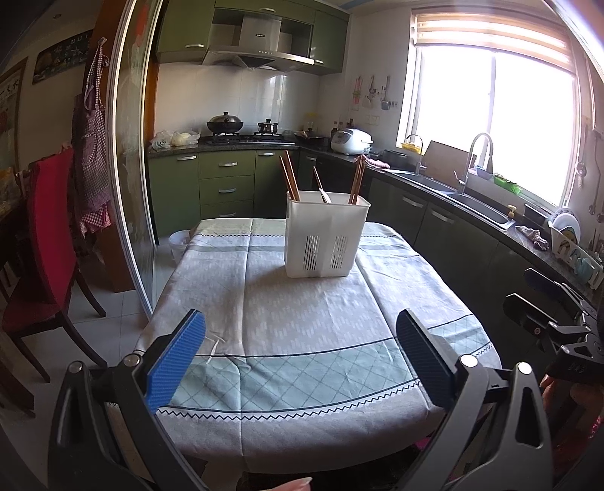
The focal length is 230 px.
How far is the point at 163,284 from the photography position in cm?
133.4

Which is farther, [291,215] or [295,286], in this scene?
[295,286]

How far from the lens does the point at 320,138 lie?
1.997 meters

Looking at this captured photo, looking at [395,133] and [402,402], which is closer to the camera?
[402,402]

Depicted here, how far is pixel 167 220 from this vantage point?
166.2cm

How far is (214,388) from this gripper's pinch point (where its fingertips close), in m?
0.201

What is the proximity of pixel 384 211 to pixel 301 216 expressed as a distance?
99.3 cm

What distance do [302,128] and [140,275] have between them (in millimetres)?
2172

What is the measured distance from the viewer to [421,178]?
53.95 inches

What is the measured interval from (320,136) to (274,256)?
186.0 centimetres

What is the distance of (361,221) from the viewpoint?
403mm

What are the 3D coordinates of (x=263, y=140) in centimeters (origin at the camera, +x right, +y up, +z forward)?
(-31.5, 92.3, 184.3)

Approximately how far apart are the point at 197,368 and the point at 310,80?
2.724 metres

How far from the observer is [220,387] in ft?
0.774

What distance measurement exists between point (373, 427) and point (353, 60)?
101.22 inches

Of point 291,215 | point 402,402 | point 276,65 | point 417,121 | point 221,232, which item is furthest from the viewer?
point 276,65

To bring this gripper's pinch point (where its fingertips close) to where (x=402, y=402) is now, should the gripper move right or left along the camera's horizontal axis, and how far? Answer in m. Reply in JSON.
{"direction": "right", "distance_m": 0.133}

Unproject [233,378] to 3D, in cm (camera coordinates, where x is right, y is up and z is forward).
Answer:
(-8.3, -16.4, 25.0)

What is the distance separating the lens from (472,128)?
112.6 centimetres

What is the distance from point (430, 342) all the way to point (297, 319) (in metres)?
0.297

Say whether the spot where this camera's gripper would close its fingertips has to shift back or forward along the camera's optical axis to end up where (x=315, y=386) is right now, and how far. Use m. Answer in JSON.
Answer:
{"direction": "forward", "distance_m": 0.126}

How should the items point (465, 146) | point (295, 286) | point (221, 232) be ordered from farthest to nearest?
point (465, 146)
point (221, 232)
point (295, 286)

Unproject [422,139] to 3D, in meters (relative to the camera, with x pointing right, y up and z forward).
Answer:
(0.973, 0.859, 1.518)

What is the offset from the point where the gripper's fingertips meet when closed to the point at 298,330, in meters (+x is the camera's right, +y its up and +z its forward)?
(-0.002, -0.091, 0.208)

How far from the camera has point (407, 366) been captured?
0.286 metres

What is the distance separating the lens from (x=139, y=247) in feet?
3.411

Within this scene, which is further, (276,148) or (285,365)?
(276,148)
